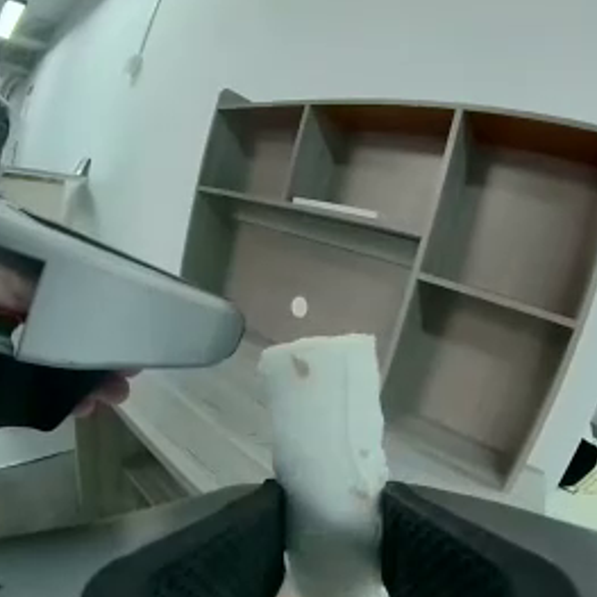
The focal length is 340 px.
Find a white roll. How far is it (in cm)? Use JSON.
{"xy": [330, 459], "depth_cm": 9.9}
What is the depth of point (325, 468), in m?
0.100
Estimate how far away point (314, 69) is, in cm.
75.8
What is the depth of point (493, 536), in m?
0.064
